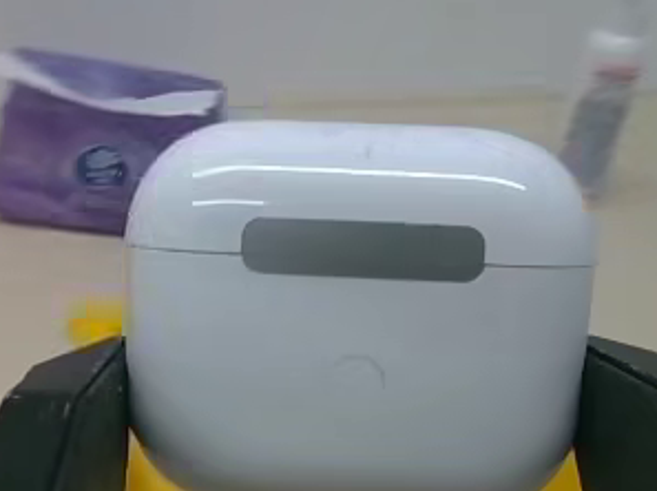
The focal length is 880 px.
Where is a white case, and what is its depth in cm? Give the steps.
Pixel: (357, 319)
Edges: (124, 311), (588, 328)
Size in the image = sqrt((588 - 124)^2 + (328 - 311)^2) = 464 px
True size: about 5.0 cm
Depth = focal length * true size / size in the image = 880 * 5.0 / 464 = 9.5 cm
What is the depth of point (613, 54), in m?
0.519
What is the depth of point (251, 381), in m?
0.095
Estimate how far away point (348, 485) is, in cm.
9.6
